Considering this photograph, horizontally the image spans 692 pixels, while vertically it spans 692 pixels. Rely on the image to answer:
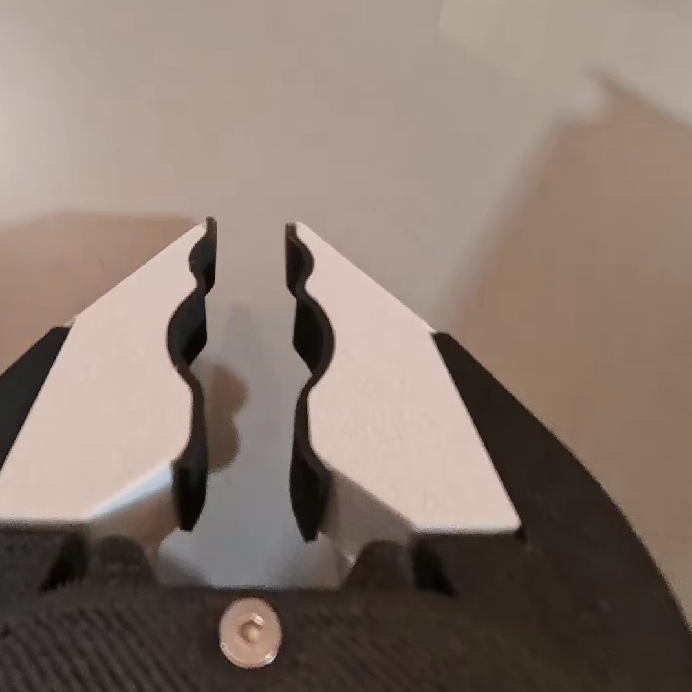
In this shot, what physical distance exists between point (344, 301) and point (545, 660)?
62mm

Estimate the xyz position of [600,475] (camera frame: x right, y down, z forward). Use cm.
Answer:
(7.6, 3.8, 18.9)

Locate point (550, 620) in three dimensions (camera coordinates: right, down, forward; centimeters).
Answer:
(2.0, 2.8, 6.4)

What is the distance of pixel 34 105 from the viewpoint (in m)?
0.159

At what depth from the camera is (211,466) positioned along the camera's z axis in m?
0.151

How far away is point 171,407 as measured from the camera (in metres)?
0.077

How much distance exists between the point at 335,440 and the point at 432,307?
4.60 inches

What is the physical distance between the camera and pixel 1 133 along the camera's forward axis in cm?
15.3

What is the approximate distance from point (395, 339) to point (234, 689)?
2.30 inches

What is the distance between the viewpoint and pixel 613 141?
0.234 m

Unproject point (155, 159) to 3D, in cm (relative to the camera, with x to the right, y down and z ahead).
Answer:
(-6.8, -6.6, 16.8)

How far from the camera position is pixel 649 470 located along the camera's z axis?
195 mm

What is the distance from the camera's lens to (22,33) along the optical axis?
0.163 meters

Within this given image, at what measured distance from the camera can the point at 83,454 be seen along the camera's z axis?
6.9 cm

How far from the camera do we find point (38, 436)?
0.227 ft
